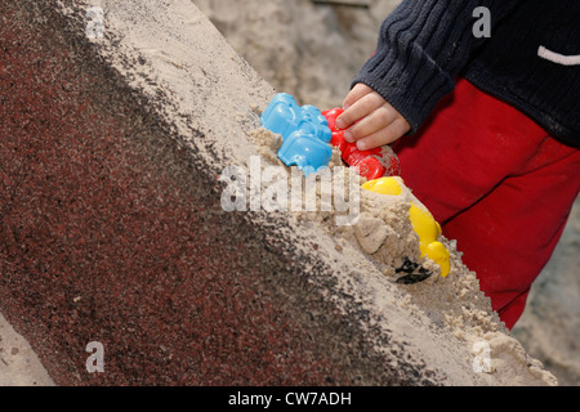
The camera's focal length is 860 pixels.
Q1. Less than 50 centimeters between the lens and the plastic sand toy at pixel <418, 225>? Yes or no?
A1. no

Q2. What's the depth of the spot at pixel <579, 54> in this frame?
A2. 82.4 centimeters

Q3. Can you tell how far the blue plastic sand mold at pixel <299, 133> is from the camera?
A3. 74.4 centimeters

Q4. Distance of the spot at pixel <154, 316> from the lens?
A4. 69.3 centimeters

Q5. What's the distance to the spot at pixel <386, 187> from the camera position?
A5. 74.9 centimeters

